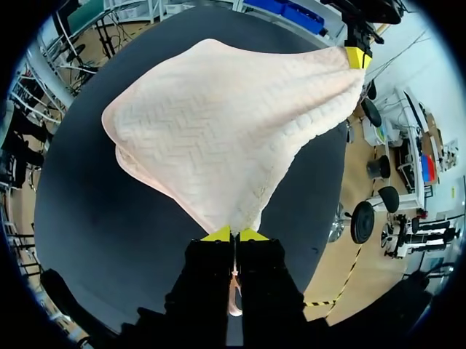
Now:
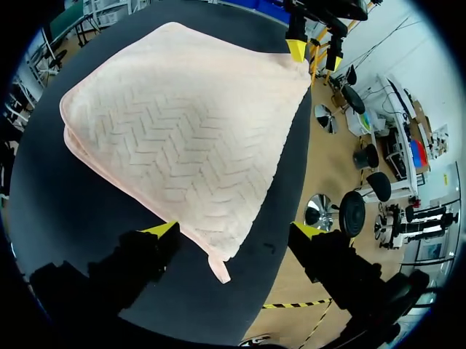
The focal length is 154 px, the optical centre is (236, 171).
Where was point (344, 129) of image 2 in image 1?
[360, 138]
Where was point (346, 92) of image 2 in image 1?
[365, 105]
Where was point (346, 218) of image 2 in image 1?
[357, 226]
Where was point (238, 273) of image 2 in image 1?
[295, 268]
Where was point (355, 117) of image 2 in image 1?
[371, 128]
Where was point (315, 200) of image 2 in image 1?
hidden
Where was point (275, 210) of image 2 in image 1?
[320, 225]
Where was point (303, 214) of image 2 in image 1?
hidden
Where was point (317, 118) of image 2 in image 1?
hidden
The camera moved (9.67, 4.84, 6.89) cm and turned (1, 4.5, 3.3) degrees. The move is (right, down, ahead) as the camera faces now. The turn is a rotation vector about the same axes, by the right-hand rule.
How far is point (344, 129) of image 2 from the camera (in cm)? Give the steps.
Match in image 1: (360, 138)
Lens distortion: too large to triangulate
Depth ≈ 150.3 cm
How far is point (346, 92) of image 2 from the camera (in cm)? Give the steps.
Match in image 1: (365, 105)
Lens distortion: too large to triangulate
Depth ≈ 94.4 cm
